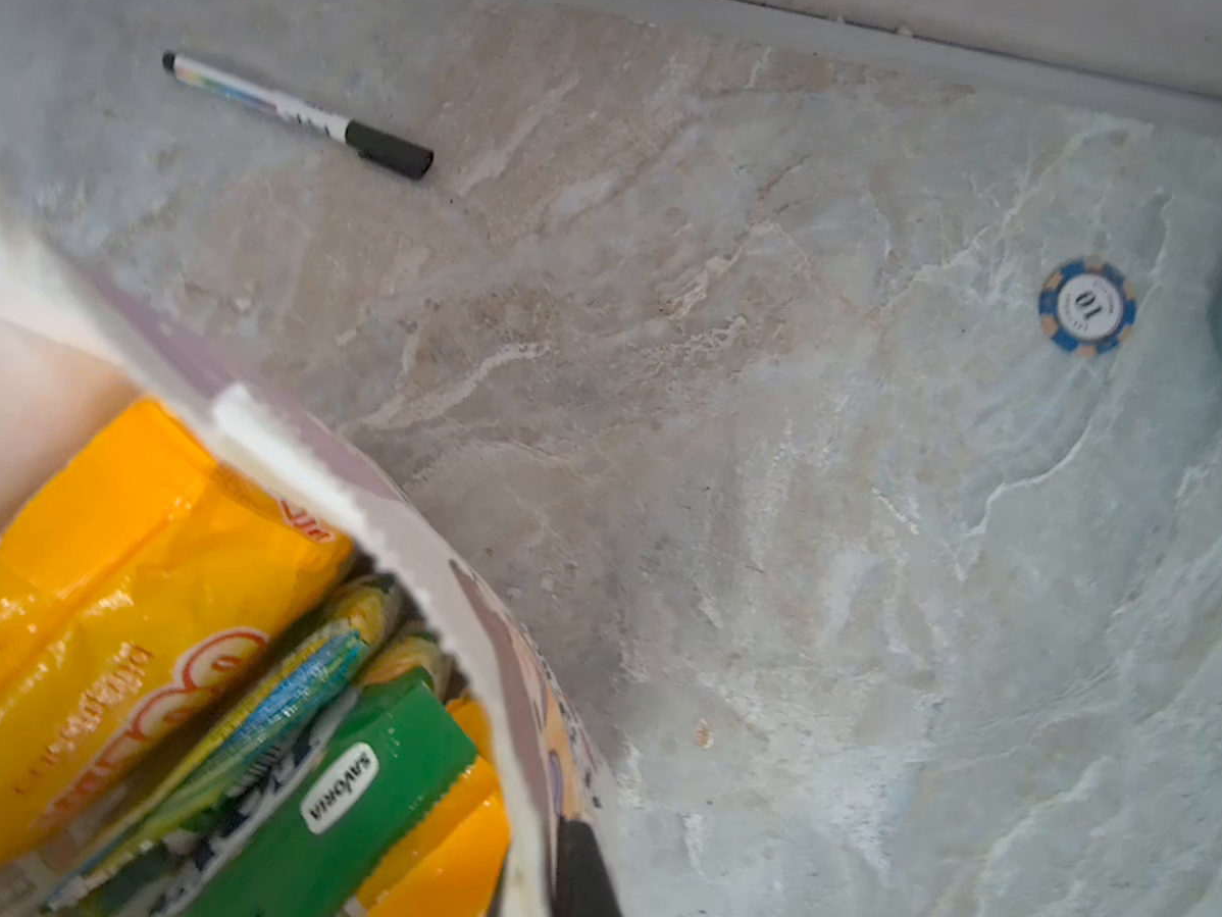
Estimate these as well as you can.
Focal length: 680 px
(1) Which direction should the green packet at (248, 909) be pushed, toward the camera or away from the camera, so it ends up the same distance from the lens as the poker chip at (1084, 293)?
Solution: Away from the camera.
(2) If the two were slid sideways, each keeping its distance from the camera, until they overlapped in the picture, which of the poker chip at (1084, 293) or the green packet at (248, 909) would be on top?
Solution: The green packet.
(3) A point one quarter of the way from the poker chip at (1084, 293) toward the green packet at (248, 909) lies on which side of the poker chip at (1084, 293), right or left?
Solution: Left.
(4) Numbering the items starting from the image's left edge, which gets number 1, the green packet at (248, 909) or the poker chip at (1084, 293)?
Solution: The green packet.
